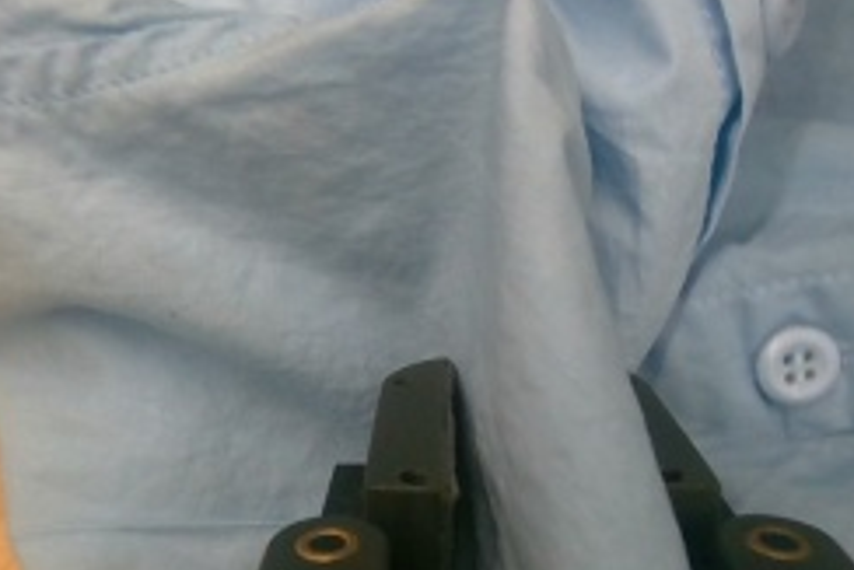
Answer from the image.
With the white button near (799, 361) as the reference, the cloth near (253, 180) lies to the left in the picture.
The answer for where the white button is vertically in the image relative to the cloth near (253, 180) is down.
